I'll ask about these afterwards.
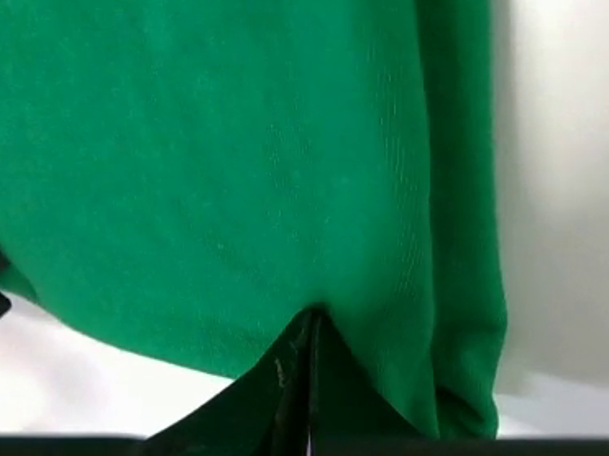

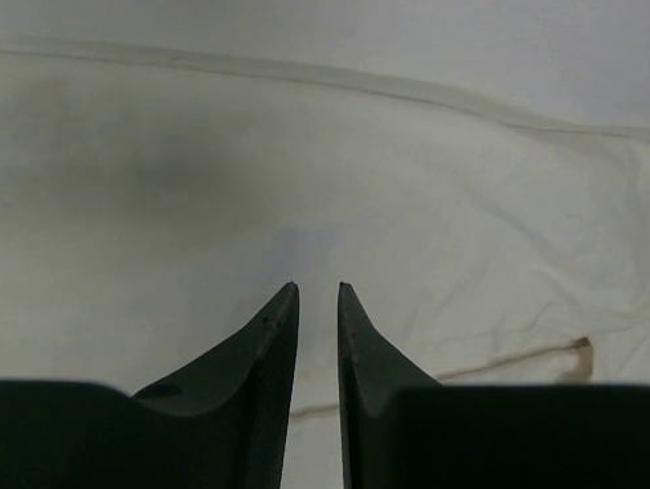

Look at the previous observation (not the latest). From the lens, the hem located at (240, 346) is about 7 inches away.
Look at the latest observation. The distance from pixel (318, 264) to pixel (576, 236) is 6 inches.
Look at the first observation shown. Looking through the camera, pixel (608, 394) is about 5 inches away.
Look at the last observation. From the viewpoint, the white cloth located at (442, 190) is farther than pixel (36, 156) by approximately 3 inches.
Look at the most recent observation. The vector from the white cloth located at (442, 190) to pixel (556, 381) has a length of 7 inches.
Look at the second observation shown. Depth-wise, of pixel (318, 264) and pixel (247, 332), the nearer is pixel (247, 332).
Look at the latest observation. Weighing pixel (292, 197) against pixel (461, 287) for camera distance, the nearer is pixel (292, 197).
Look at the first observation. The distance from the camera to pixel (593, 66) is 3 inches.
